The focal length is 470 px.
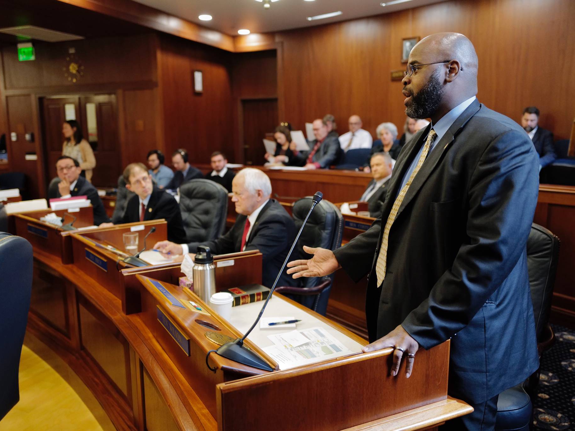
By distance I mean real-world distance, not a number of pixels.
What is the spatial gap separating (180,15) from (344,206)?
4.95 metres

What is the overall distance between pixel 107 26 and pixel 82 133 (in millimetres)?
2200

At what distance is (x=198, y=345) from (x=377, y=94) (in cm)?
677

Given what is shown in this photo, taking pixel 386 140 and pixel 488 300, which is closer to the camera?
pixel 488 300

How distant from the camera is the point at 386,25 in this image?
280 inches

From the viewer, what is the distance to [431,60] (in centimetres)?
123

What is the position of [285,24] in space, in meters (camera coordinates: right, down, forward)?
(-0.04, -3.14, 7.72)

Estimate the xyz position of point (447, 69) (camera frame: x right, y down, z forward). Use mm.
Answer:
(420, -385, 1237)

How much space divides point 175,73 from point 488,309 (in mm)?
7380

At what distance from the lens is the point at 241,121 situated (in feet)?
30.3

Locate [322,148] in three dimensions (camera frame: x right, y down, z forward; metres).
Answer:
(0.50, -0.96, 6.69)

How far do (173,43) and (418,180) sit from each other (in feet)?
23.8

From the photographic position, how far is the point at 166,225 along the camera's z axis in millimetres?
3243

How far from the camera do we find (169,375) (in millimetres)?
1384

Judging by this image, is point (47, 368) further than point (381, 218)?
Yes

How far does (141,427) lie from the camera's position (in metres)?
1.73

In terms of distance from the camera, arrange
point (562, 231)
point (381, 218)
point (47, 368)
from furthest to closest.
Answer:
point (562, 231) → point (47, 368) → point (381, 218)

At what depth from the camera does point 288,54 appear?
324 inches

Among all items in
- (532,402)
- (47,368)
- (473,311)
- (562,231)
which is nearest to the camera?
(473,311)

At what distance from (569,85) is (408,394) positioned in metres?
5.83

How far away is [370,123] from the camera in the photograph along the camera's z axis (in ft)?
24.8

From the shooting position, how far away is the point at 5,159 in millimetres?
9541
